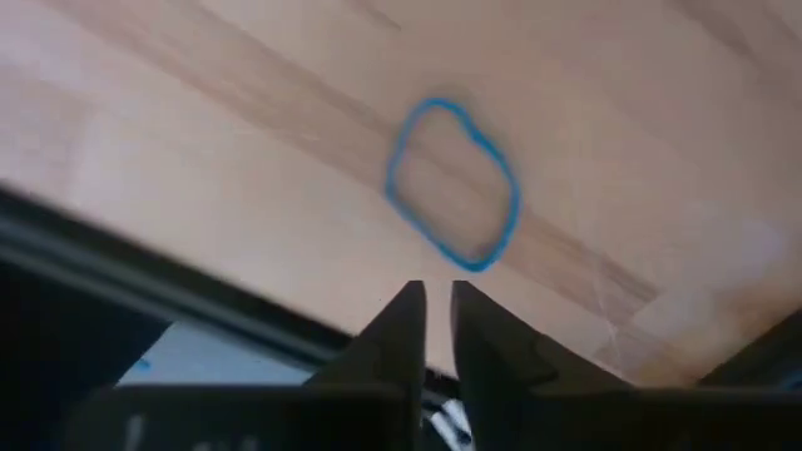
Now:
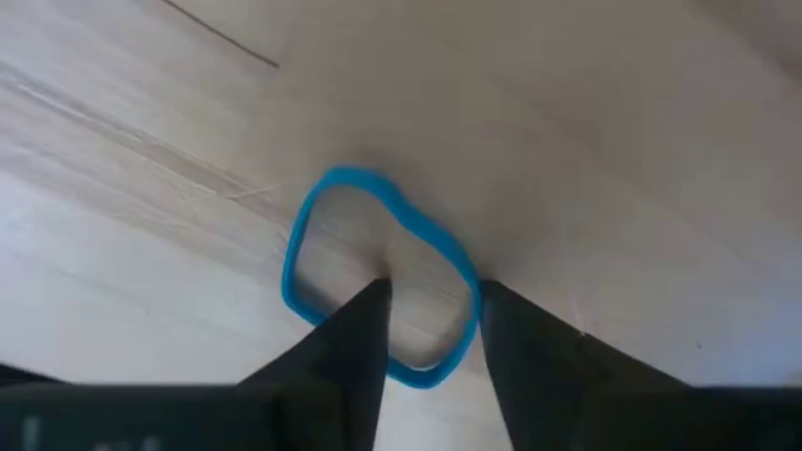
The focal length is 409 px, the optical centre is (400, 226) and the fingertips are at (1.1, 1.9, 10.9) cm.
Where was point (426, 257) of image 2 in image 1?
[482, 165]
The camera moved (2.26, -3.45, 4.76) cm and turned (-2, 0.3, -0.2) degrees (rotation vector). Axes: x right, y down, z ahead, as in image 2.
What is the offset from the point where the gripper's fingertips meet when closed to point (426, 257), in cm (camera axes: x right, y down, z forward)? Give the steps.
Match in image 1: (482, 165)
Lens distortion: small
Corrected for the turn = (482, 165) rotated by (2, -0.3, 0.2) degrees = (480, 151)
Disparity in y = 151 - 257 = -106 px
Pixels from centre = 151 - 226 = -75 px
Depth = (focal length * move down - pixels from centre * move ahead) / disparity = (409 * (-3.45) - (-75) * 4.76) / (-106) = (-1411.05 - (-357)) / (-106) = -1054.05 / (-106) = 9.9 cm
Right of the camera = (x - centre x) * depth / focal length = (426 - 400) * 9.9 / 409 = 0.6 cm
Down from the camera = (y - centre y) * depth / focal length = (257 - 226) * 9.9 / 409 = 0.8 cm
Offset = (right, down, depth) - fingertips = (0.6, 0.8, 9.9) - (1.1, 1.9, 10.9) = (-0.5, -1.1, -1.0) cm
Between the fingers? maybe
